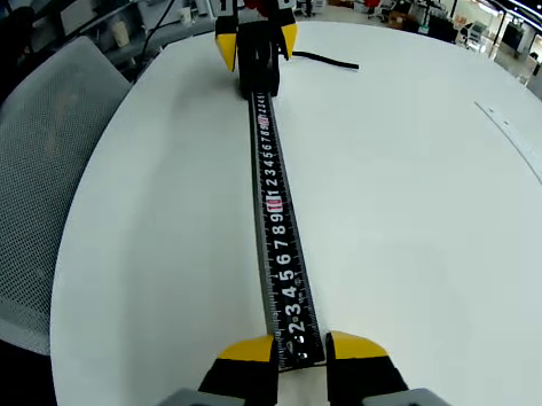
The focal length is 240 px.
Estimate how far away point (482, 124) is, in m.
0.269
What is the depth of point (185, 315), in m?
0.130
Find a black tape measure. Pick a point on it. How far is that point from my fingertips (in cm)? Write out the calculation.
Where the fingertips would meet: at (312, 331), depth ≈ 12.5 cm
Black tape measure: at (287, 293), depth ≈ 12.7 cm
Ahead = object depth - fingertip depth = 12.7 - 12.5 = 0.2 cm
Right of the fingertips ≈ -1.4 cm
Down from the fingertips ≈ -2.2 cm
Total distance = √(ahead² + right² + down²) = √(0.2² + (-1.4)² + (-2.2)²) = 2.6 cm
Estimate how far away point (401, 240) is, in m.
0.165
